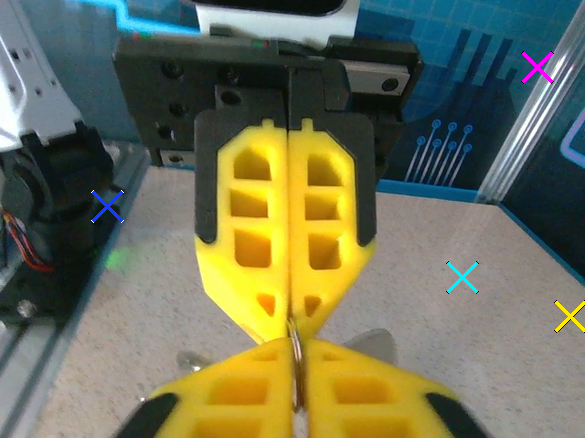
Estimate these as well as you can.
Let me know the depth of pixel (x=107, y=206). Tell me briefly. Estimated at 491 millimeters.
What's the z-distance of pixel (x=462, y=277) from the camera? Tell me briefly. Its depth is about 525 millimeters.
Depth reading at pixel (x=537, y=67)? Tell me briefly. About 682 millimeters from the camera.
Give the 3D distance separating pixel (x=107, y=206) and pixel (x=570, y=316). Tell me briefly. ~667 millimeters
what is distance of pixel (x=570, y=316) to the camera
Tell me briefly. I'd say 501 millimeters.
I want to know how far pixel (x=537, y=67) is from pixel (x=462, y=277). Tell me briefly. The distance is about 467 millimeters.
